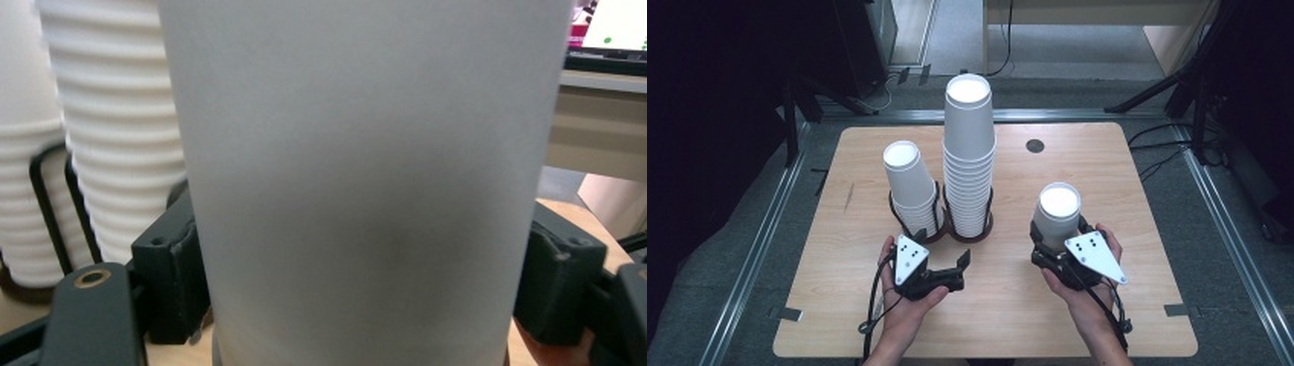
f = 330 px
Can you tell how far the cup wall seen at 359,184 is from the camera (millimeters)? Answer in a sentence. The distance between the camera and the cup wall seen at 359,184 comes out to 45 mm.
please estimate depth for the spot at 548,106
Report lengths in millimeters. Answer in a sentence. Seen from the camera, the spot at 548,106 lies at a depth of 47 mm.
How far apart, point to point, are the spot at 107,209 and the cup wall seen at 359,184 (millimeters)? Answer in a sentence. The real-world distance between the spot at 107,209 and the cup wall seen at 359,184 is approximately 201 mm.
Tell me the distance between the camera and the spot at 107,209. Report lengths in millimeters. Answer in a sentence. The z-distance from the camera to the spot at 107,209 is 196 mm.
